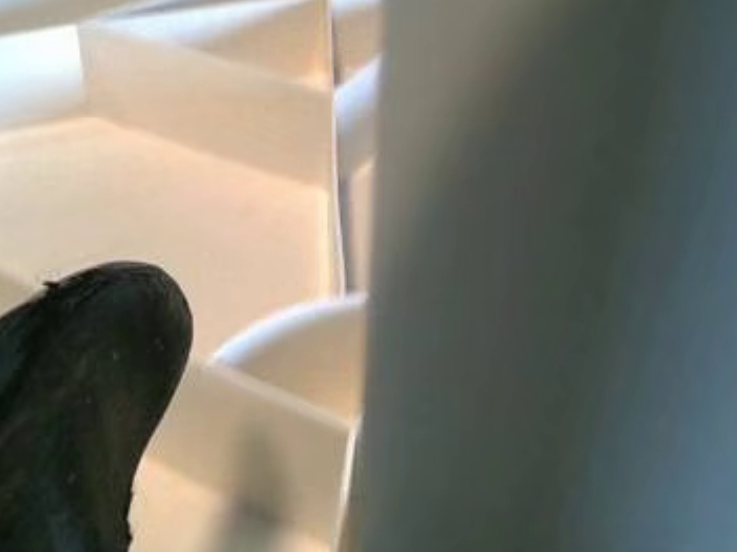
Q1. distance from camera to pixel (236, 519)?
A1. 14.0 centimetres.

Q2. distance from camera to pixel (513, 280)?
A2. 6.2 centimetres.

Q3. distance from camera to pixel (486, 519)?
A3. 6.5 centimetres.

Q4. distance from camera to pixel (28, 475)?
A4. 6.5 centimetres.

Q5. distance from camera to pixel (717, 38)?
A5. 4.4 centimetres.

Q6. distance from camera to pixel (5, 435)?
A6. 6.5 centimetres.

